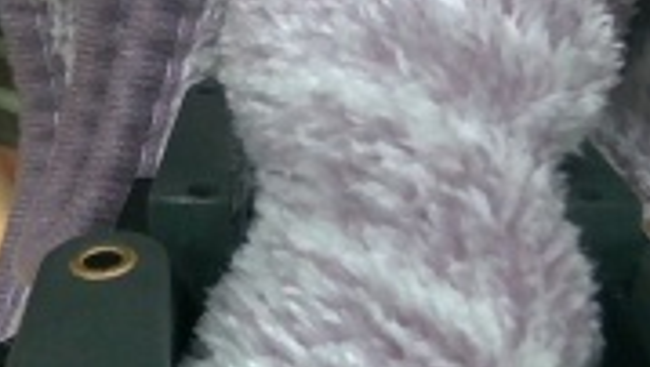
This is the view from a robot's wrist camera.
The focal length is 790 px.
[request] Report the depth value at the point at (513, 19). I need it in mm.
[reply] 79 mm, roughly.
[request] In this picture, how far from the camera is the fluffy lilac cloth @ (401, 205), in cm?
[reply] Close to 7.2 cm.
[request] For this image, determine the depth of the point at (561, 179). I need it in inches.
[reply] 3.1 in or so.
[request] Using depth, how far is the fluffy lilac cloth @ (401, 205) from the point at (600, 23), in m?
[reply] About 0.032 m, straight-line.
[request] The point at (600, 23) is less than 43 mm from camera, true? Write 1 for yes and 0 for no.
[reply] 0
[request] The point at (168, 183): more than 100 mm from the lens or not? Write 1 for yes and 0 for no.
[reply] 0
